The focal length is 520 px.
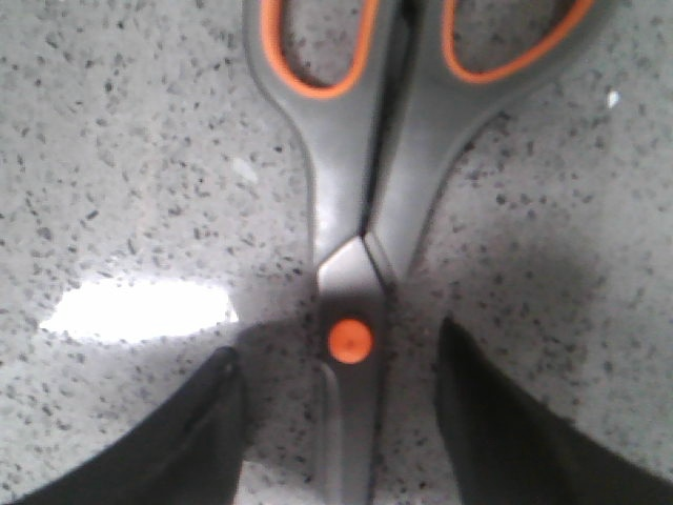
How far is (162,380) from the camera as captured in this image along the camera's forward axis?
12.8cm

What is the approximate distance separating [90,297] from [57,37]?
0.201 feet

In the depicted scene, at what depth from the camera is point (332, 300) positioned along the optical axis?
0.392ft

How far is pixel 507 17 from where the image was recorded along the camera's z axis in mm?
116

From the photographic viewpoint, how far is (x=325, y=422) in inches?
4.93

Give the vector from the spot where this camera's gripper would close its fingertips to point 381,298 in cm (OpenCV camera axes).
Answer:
(0.8, -1.9, 0.2)

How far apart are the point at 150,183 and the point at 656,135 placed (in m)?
0.119

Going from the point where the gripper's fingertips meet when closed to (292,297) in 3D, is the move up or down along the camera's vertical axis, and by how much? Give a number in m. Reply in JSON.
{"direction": "up", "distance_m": 0.018}

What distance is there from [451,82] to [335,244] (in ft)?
0.142

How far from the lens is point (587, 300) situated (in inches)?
4.90

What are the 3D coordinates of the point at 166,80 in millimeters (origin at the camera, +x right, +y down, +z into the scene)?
(-39, -37, 121)

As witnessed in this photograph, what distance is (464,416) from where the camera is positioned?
9.6cm

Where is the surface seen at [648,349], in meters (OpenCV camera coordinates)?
(0.076, 0.026, 0.125)

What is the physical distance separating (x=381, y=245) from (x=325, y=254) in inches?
0.51

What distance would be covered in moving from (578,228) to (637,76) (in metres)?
0.037

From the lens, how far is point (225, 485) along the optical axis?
98 millimetres

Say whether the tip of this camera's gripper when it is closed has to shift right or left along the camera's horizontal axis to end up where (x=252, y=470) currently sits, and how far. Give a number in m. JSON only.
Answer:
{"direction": "left", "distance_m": 0.023}

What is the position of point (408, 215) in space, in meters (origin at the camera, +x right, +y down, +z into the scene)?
(0.017, -0.006, 0.117)

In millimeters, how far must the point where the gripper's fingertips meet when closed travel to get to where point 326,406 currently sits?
12

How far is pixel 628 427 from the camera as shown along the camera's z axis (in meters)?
0.127

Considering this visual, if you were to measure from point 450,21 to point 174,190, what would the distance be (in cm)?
7.3

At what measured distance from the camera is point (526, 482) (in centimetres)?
6.9
